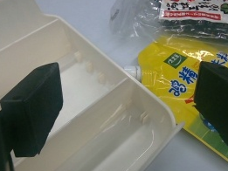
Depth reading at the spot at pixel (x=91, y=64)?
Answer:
About 0.244 m
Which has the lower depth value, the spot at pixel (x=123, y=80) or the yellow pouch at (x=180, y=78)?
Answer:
The spot at pixel (x=123, y=80)
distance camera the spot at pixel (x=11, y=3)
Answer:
About 0.210 m
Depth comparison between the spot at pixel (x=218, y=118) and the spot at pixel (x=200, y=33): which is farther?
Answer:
The spot at pixel (x=200, y=33)
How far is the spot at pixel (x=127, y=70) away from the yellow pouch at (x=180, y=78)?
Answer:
About 0.065 m
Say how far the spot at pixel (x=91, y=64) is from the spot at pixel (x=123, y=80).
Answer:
About 0.081 m
